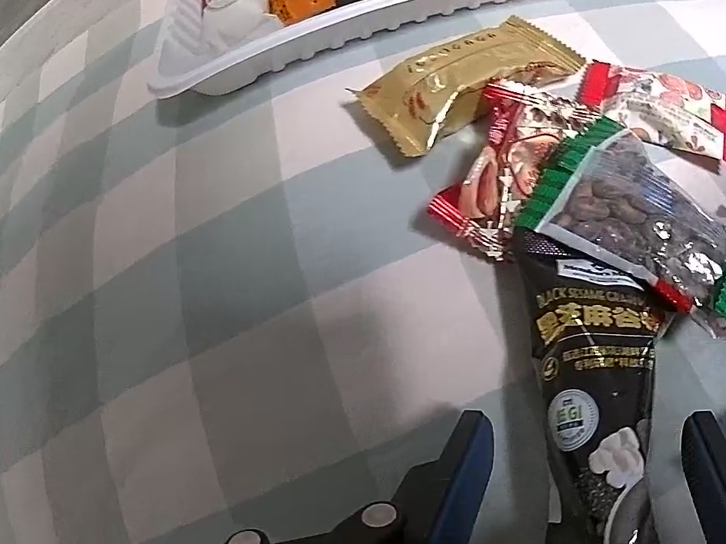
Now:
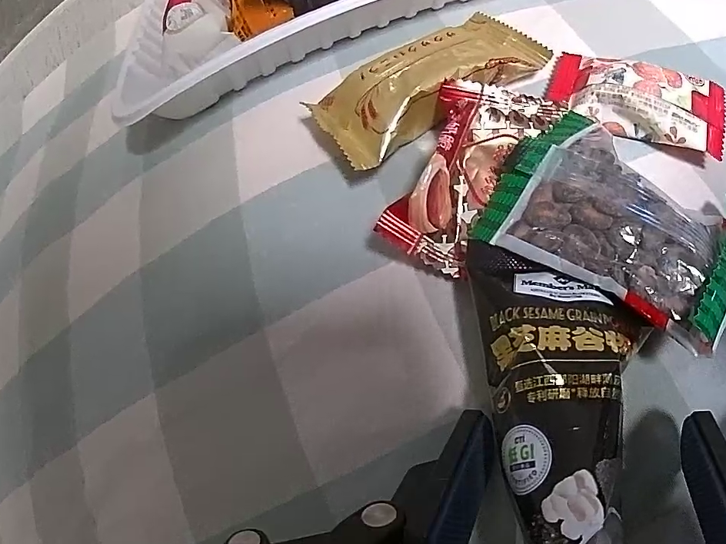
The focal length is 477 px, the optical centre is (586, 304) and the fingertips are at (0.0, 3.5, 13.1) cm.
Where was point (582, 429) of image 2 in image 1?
[622, 394]
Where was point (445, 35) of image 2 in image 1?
[486, 36]
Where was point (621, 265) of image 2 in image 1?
[653, 256]
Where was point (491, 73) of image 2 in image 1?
[530, 75]
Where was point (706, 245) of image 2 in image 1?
[724, 242]
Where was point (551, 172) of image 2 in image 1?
[590, 170]
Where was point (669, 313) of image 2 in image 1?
[692, 300]
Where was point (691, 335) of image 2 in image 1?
[710, 319]
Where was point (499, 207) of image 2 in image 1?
[542, 198]
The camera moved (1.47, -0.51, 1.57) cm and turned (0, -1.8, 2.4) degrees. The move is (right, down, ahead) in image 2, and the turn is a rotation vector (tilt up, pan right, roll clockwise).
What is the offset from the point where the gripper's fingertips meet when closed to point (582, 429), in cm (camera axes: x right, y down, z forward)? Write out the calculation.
Match in image 1: (622, 394)
Lens distortion: small
Without the rotation = (622, 394) rotated by (0, 1.8, -2.4) degrees = (641, 392)
Parallax in x = 641 - 582 = 59 px
Pixels from centre = 641 - 586 = 55 px
Depth = (focal length · move right - pixels from centre · move ahead) / parallax = (477 · 1.47 - 55 · 1.57) / 59 = (701.19 - 86.35) / 59 = 614.84 / 59 = 10.4 cm
Right of the camera = (x - centre x) · depth / focal length = (582 - 586) · 10.4 / 477 = -0.1 cm
Down from the camera = (y - centre y) · depth / focal length = (429 - 304) · 10.4 / 477 = 2.7 cm
Offset = (right, down, depth) - fingertips = (-0.1, 2.7, 10.4) - (0.0, 3.5, 13.1) = (-0.1, -0.8, -2.7) cm
Would closing now pinch that exact spot? maybe
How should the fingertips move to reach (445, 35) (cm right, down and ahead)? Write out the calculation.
Match in image 1: (486, 36)
Lens distortion: too large to triangulate
Estimated depth ≈ 16.4 cm
Right of the camera ≈ -5.7 cm
Down from the camera ≈ -10.8 cm
Offset = (right, down, depth) - fingertips = (-5.7, -10.8, 16.4) - (0.0, 3.5, 13.1) = (-5.7, -14.3, 3.3) cm
Would closing now pinch that exact spot? no
